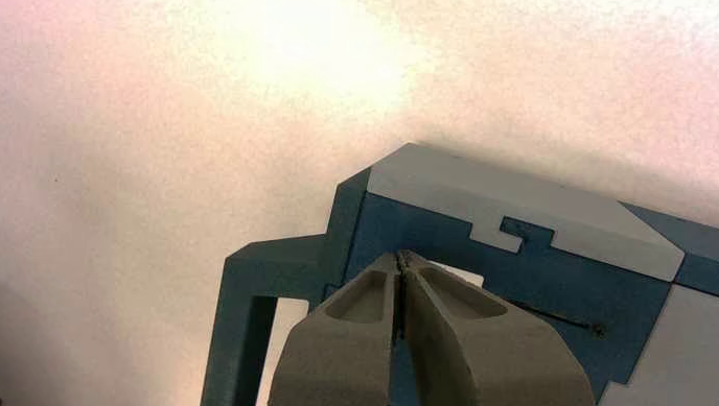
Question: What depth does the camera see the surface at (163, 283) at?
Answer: Roughly 11.7 inches

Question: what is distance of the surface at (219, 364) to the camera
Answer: Roughly 7.4 inches

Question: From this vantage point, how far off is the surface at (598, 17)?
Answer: Roughly 7.9 inches

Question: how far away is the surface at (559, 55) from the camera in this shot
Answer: Roughly 8.2 inches

